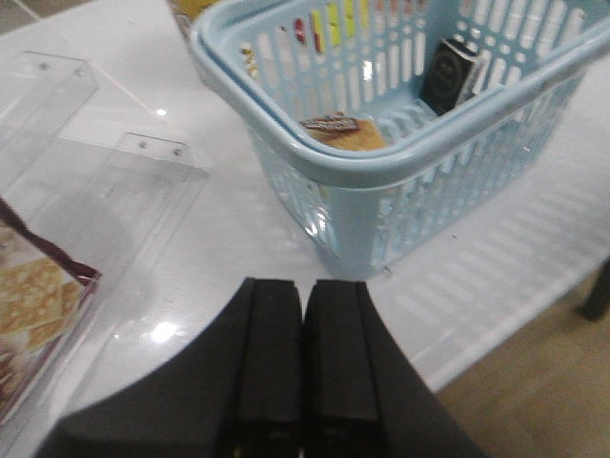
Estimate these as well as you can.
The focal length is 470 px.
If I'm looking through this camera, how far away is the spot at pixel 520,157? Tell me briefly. 18 inches or so.
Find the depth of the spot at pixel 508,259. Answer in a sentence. I'd say 17 inches.
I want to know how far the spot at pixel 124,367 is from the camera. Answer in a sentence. It's 15 inches away.
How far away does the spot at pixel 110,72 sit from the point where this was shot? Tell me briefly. Roughly 26 inches.
